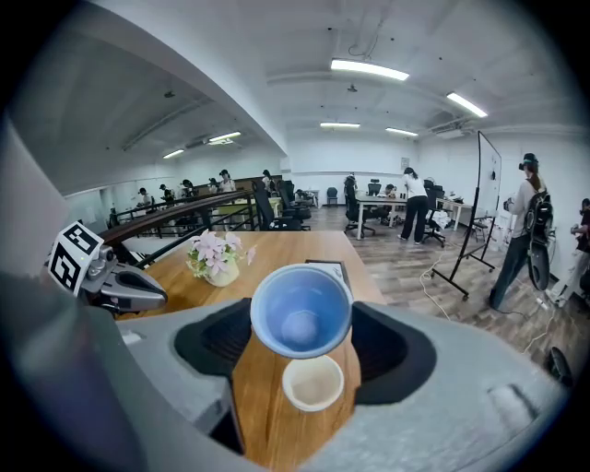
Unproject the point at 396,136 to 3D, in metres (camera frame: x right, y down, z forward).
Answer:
(4.048, -3.930, 4.360)

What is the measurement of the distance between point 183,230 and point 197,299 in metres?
3.811

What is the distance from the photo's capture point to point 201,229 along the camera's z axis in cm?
104.2

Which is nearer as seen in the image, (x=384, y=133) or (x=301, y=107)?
(x=301, y=107)

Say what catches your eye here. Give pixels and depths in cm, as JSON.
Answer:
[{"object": "blue cup", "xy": [302, 311], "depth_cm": 10.5}]

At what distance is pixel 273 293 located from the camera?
10.0 cm

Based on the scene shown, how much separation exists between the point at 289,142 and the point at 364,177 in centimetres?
328.2

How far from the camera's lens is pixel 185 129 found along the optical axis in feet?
10.728

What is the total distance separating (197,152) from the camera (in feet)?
15.546

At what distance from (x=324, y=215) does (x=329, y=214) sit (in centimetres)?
24.3

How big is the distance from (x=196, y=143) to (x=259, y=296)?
21.832ft

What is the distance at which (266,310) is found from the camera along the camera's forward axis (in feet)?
0.310

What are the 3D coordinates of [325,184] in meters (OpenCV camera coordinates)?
(1.085, -1.886, 5.335)

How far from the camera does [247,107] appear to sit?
63.04 inches

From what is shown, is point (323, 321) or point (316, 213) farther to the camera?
point (316, 213)

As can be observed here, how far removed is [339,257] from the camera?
0.587 meters

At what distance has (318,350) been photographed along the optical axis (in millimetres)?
70

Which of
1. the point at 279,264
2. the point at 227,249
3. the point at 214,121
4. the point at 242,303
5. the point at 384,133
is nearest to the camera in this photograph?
the point at 242,303
